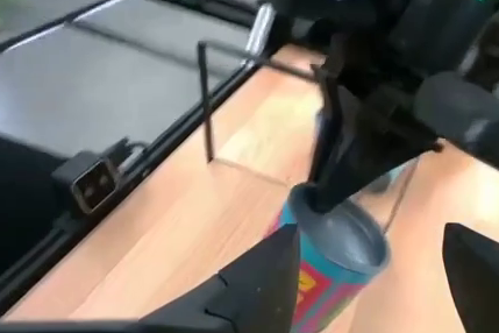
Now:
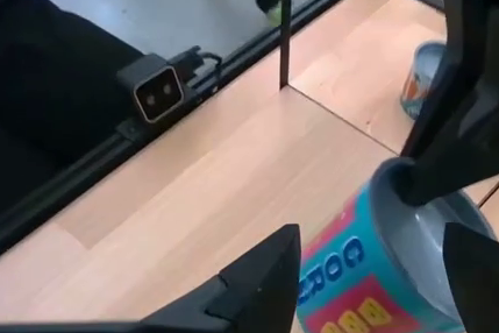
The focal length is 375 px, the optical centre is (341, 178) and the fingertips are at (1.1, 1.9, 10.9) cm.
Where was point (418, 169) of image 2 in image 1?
[319, 188]
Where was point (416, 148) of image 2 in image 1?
[316, 175]
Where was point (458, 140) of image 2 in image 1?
[337, 164]
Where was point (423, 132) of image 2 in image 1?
[318, 164]
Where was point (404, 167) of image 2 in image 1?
[310, 188]
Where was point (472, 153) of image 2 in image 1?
[349, 171]
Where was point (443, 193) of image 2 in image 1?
[339, 201]
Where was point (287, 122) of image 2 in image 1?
[220, 190]
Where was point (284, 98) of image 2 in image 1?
[213, 170]
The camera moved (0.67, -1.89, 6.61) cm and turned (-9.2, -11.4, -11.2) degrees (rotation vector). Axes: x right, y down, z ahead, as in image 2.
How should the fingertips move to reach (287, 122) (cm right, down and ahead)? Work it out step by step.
Match in image 1: (220, 190)
Lens distortion: small
Without the rotation = (220, 190) rotated by (9.2, 11.4, 11.2) degrees = (303, 114)
Shift in x = 303 − 287 = 16 px
Pixels from centre = 303 − 341 = -38 px
Depth = (focal length × move right − pixels from centre × move ahead) / shift = (375 × 0.67 − (-38) × 6.61) / 16 = (251.25 − (-251.18)) / 16 = 502.43 / 16 = 31.4 cm
Right of the camera = (x − centre x) × depth / focal length = (287 − 341) × 31.4 / 375 = -4.5 cm
Down from the camera = (y − centre y) × depth / focal length = (122 − 178) × 31.4 / 375 = -4.7 cm
From the fingertips = (right, down, depth) − fingertips = (-4.5, -4.7, 31.4) − (1.1, 1.9, 10.9) = (-5.6, -6.6, 20.5) cm
Between the fingers? no
